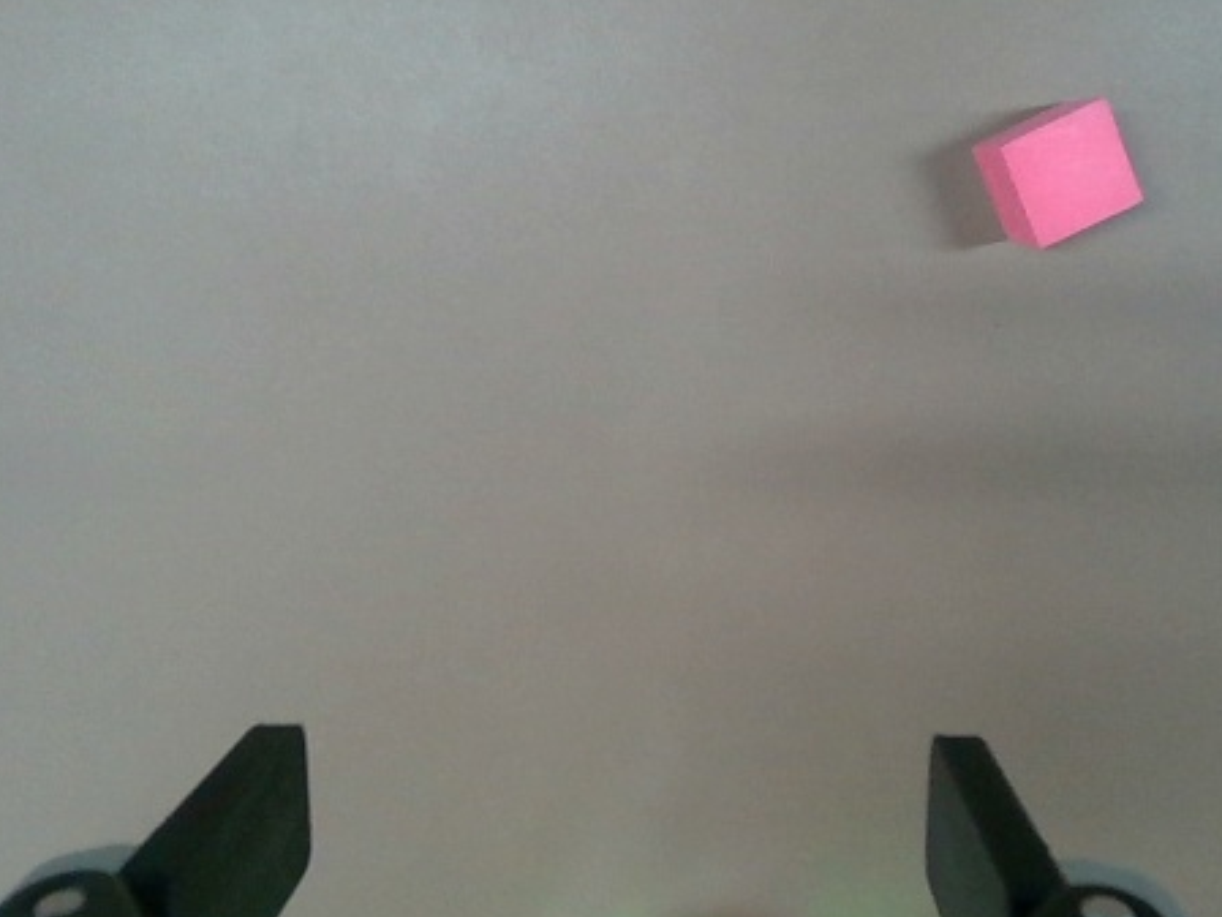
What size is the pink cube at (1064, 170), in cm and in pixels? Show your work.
True size ≈ 7.0 cm
Edges: (995, 200), (1122, 146)
Apparent size = √((1122 - 995)² + (200 - 146)²) = 138 px
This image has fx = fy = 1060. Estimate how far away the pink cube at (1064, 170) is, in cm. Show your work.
Depth = focal length · true size / apparent size = 1060 · 7.0 / 138 = 53.8 cm
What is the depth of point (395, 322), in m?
0.64
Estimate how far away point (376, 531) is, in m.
0.67
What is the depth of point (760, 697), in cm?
68.9
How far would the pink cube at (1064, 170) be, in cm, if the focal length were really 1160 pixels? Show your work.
Depth = focal length · true size / apparent size = 1160 · 7.0 / 138 = 58.8 cm
